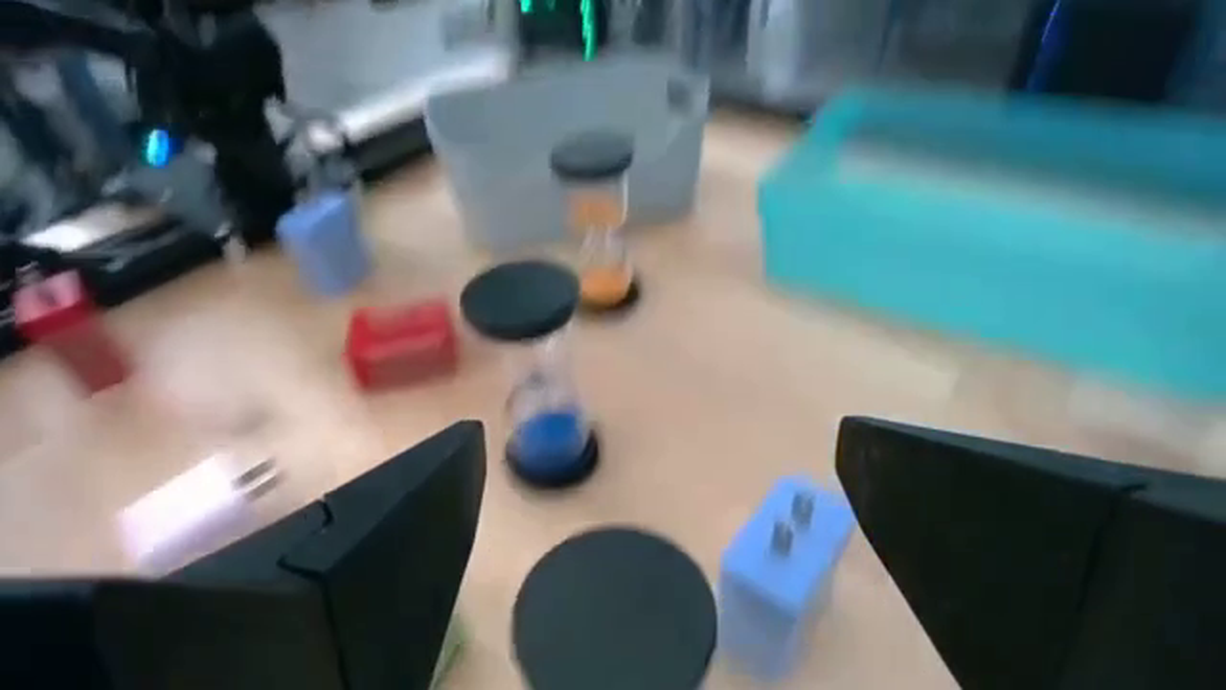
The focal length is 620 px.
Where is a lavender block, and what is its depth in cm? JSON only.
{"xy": [786, 547], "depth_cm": 19.8}
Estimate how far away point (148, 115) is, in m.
0.444
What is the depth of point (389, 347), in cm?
33.9
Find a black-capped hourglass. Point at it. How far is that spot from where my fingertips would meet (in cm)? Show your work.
Where the fingertips would meet: pixel (670, 448), depth: about 10.9 cm
Black-capped hourglass: pixel (613, 604), depth: about 14.1 cm
Forward = object depth - fingertip depth = 14.1 - 10.9 = 3.2 cm
Right of the fingertips: about -1.0 cm
Down from the fingertips: about 4.1 cm
Straight-line distance = sqrt(forward^2 + right^2 + down^2) = sqrt(3.2^2 + (-1.0)^2 + 4.1^2) = 5.3 cm
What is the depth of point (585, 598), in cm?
14.2
